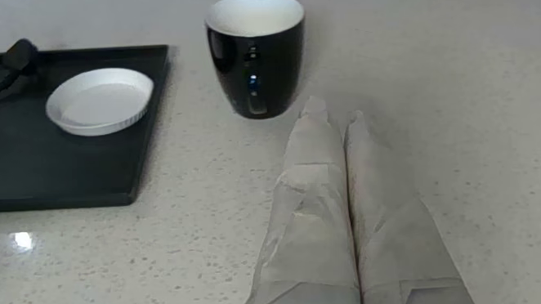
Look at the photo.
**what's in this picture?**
a black mug with a white inside and a black tray holding a small white dish sit on a pale speckled surface, with two wrapped gripper fingers reaching in from the bottom.

**Estimate how far from the lens the cup located at (255, 52) is. Answer in a sentence.**
That's 45.1 centimeters.

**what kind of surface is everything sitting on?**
a glossy, pale speckled countertop

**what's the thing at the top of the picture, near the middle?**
it's a mug, black outside and white inside.

